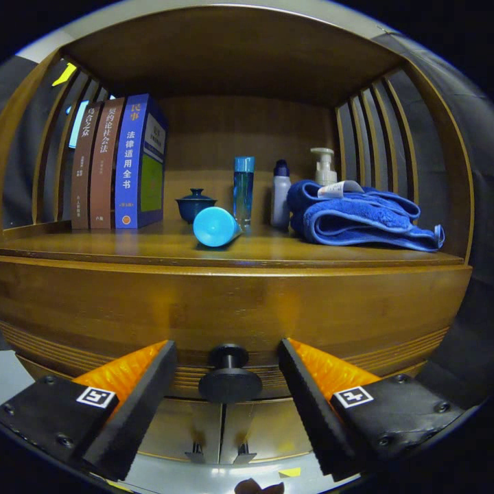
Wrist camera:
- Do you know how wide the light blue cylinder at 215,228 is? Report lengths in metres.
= 0.034
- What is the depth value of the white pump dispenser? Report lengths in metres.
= 0.375
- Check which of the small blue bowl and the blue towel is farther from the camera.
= small blue bowl
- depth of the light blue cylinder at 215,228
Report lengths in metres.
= 0.170
